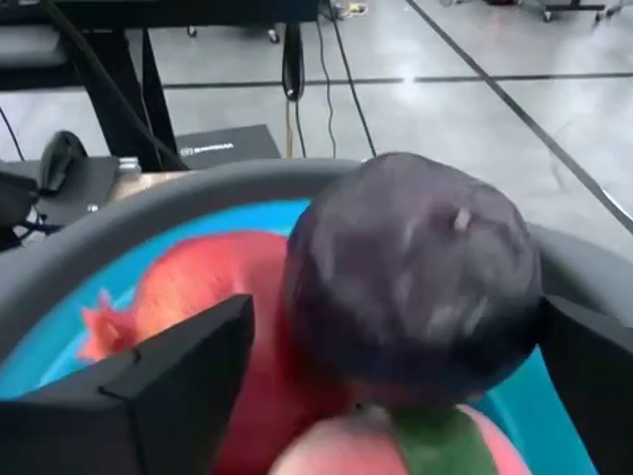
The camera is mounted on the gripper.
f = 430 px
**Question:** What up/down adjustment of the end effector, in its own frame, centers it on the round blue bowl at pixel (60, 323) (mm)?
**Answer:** Down: 16 millimetres.

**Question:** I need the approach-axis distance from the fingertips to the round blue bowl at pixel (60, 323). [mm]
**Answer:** 20 millimetres.

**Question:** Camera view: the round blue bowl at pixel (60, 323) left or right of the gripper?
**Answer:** Left.

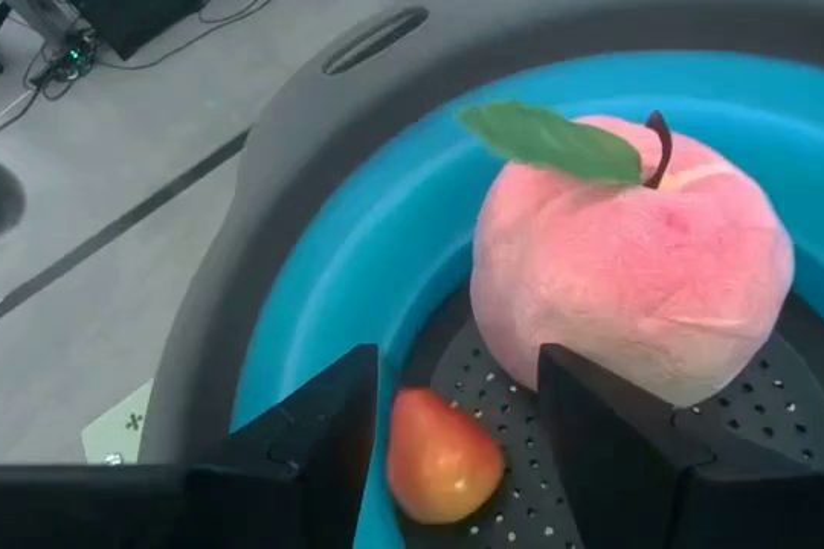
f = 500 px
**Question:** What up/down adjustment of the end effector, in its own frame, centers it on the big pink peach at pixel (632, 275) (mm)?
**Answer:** Up: 24 millimetres.

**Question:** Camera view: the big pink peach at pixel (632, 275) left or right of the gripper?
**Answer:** Right.

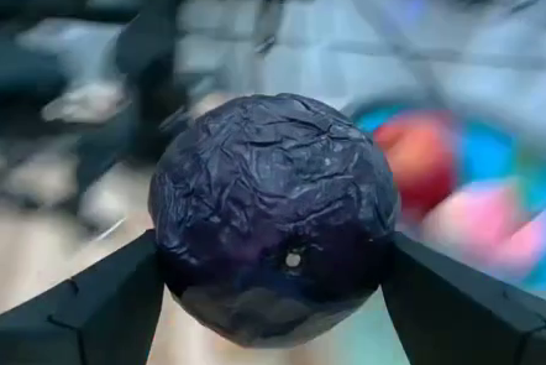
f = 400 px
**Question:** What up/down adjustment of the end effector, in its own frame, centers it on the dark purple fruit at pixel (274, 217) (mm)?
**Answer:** Up: 19 millimetres.

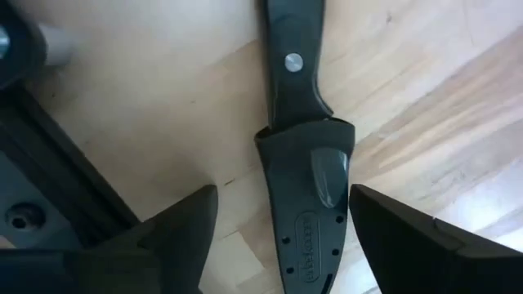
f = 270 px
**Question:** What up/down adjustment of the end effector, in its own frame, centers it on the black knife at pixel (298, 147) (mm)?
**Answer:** Up: 25 millimetres.

